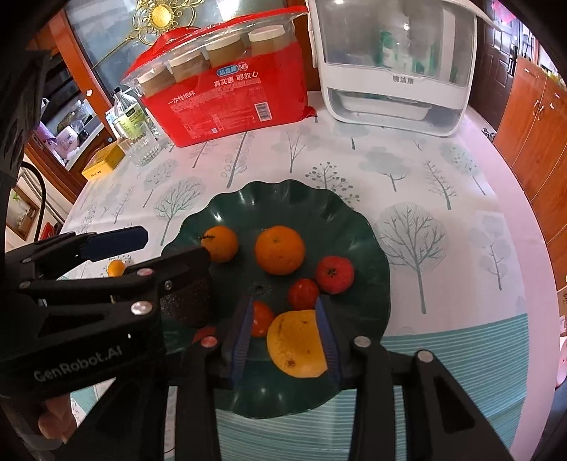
(1) Towing the small red fruit at pixel (335, 271) and the red package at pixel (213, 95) away from the lens together, is the small red fruit at pixel (335, 271) the trailing one?
Solution: Yes.
(2) If you stuck a marker halfway between the red package and the small red fruit at pixel (335, 271), which side of the marker would the small red fruit at pixel (335, 271) be on, right or left?
Solution: Right.
(3) Printed on a clear overhead transparency and flipped over, which side of the red package would the small red fruit at pixel (335, 271) show up on, left or right?
Solution: Left.
(4) By the rule that equal-sized things look smaller with distance, which of two equal-sized objects at these positions would seem largest, the red package or the small red fruit at pixel (335, 271)?
Solution: The small red fruit.
